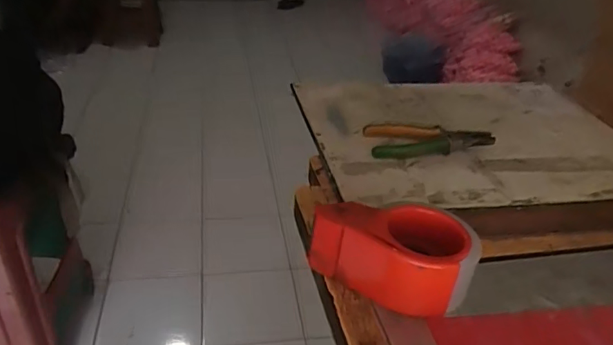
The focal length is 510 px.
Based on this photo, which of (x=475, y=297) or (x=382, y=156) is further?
(x=382, y=156)

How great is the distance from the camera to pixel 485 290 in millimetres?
474

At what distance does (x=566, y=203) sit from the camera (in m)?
0.615

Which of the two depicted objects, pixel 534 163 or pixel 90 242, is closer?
pixel 534 163

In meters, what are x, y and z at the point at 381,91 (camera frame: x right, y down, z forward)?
(0.123, -0.133, 0.834)

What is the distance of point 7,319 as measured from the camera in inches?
46.29

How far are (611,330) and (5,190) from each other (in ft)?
4.177

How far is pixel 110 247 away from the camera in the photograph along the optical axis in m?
1.759

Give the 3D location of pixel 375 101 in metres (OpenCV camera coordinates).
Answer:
(0.112, -0.115, 0.823)

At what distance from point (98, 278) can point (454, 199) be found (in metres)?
1.391

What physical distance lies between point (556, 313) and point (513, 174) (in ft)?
0.798

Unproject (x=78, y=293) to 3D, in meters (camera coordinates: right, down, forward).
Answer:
(-0.663, 0.352, 1.478)

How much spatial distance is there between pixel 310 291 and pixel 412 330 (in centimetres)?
119.0

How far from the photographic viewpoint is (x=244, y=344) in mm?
1482

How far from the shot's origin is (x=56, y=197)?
122.2 centimetres

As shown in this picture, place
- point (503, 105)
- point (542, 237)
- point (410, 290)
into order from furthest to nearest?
1. point (503, 105)
2. point (542, 237)
3. point (410, 290)

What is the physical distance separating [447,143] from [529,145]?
15.3 cm

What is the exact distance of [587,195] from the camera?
0.633 meters

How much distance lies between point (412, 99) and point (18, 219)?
0.929m

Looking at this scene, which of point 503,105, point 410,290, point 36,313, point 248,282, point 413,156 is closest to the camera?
point 410,290

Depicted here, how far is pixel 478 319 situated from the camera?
0.441 m

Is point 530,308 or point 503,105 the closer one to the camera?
point 530,308

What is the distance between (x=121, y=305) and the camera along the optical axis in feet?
5.171
